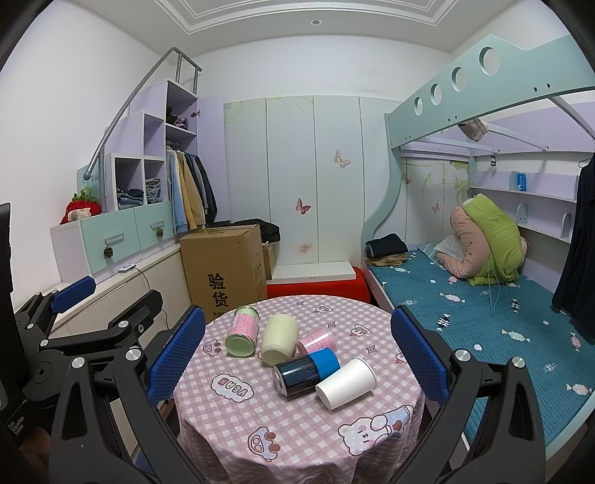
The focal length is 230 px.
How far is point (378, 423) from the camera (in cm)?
26.5
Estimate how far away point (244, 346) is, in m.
0.461
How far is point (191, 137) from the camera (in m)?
1.689
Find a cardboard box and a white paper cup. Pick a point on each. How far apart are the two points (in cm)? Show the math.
Cardboard box: pixel (271, 247), depth ≈ 182.3 cm
White paper cup: pixel (354, 378), depth ≈ 31.8 cm
Gap across the image ≈ 34.4 cm
Depth gap = 182.3 - 31.8 = 150.5 cm
Distance = sqrt(gap across the image^2 + depth gap^2) = sqrt(34.4^2 + 150.5^2) = 154.4 cm
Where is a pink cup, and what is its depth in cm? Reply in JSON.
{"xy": [319, 340], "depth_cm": 43.9}
